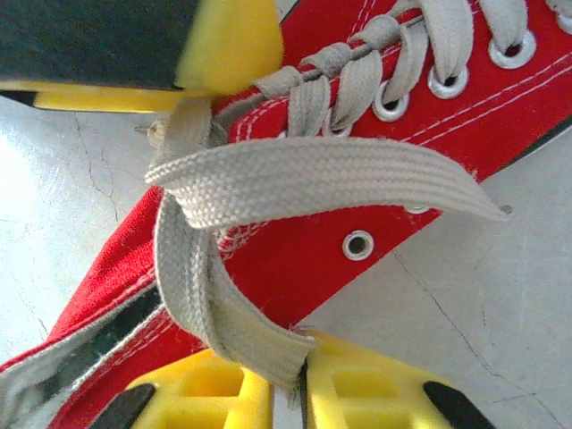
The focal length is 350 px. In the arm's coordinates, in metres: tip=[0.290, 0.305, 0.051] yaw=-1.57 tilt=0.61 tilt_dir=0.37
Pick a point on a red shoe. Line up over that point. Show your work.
Red shoe: pixel (487, 113)
Going straight down, the gripper lands at: (287, 347)
Offset right in the image ≈ 0.051 m
Offset up in the image ≈ 0.058 m
Image right, in the arm's axes = (cos(yaw), sin(yaw)) = (cos(-1.57), sin(-1.57)) = (0.001, -1.000)
Image up, in the arm's axes = (-sin(yaw), cos(yaw)) = (1.000, 0.001)
Move = offset right × image right + offset up × image up = 0.051 × (0.001, -1.000) + 0.058 × (1.000, 0.001) = (0.058, -0.051) m
Goal = tip + move = (0.290, 0.305) + (0.058, -0.051) = (0.348, 0.254) m
Distance to move = √(0.058² + (-0.051)²) = 0.077 m
Lined up to begin with (within 0.02 m)? 0.077 ≥ 0.02, so no
